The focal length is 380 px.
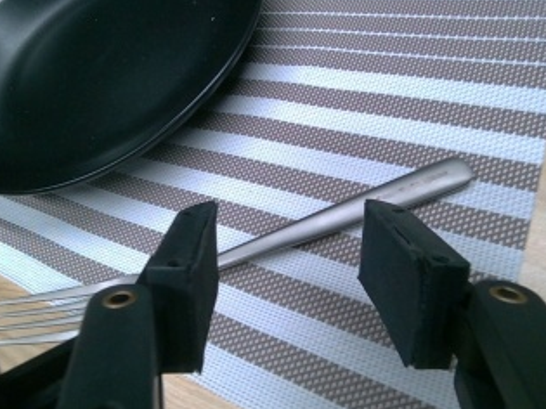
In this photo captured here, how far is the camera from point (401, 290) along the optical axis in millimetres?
80

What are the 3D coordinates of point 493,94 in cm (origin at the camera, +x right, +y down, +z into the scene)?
(8.8, -4.4, 15.3)

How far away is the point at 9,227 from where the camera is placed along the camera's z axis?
0.197 m

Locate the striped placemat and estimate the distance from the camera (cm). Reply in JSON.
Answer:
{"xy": [413, 101], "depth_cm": 16.2}

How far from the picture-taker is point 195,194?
173 mm

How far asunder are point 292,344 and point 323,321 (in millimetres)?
14

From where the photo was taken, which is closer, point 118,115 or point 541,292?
point 541,292

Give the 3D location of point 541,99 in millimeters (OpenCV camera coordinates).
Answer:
(103, -40, 147)

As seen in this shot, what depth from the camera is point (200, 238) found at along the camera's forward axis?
82 mm

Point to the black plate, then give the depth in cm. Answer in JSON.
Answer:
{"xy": [92, 75], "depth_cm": 22.2}

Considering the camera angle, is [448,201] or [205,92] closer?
[448,201]

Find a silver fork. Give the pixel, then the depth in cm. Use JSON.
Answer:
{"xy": [344, 214], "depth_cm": 14.5}

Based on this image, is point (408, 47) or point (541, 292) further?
point (408, 47)

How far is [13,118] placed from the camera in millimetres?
223

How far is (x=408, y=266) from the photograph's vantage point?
76 mm

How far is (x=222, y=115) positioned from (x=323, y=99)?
5.0cm

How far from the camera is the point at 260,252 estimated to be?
150mm

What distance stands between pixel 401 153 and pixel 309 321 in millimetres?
76

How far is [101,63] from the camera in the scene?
0.225m

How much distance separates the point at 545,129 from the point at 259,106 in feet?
0.385
